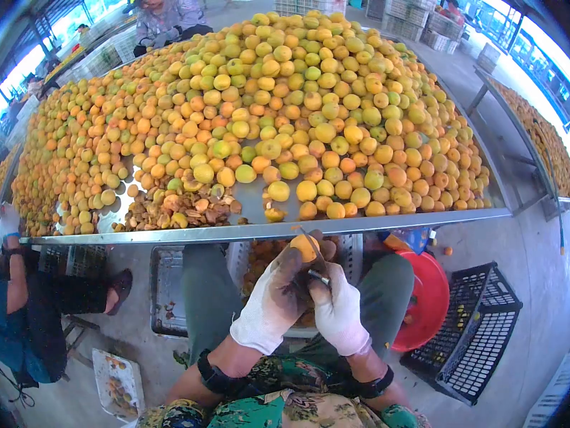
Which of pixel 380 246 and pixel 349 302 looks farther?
pixel 380 246

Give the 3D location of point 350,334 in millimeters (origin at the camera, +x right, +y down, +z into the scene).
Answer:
(87, 158, 248)

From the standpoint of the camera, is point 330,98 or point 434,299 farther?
point 434,299

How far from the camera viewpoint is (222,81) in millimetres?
458

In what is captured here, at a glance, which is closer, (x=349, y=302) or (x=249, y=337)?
(x=249, y=337)

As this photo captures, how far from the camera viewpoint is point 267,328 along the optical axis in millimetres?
239

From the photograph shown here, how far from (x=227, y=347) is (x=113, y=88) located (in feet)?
2.88

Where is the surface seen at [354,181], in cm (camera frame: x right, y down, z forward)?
(15.0, -7.1, 45.1)

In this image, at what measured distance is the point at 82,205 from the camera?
17.85 inches

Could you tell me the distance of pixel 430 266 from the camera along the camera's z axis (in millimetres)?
746

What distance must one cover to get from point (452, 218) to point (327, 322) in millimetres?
404

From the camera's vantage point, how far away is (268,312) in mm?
240

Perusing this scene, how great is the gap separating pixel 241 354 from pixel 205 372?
0.06 m

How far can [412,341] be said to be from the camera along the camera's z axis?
0.65 metres

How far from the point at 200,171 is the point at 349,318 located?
0.39 meters

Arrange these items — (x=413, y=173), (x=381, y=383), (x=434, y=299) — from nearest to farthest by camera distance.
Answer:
(x=381, y=383) → (x=413, y=173) → (x=434, y=299)

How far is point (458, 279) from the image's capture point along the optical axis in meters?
0.64

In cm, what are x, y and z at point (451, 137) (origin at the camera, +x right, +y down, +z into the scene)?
(46.8, -21.9, 45.7)

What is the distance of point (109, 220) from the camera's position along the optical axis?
47.2 centimetres

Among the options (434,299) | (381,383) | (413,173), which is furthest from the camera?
(434,299)

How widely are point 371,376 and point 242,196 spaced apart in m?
0.44

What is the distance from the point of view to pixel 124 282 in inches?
29.36

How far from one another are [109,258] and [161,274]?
291 mm
